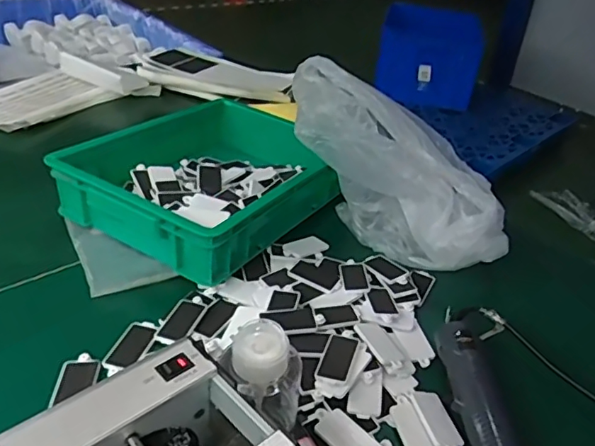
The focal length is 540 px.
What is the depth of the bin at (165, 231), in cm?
75.1
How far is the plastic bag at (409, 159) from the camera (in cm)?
68.5
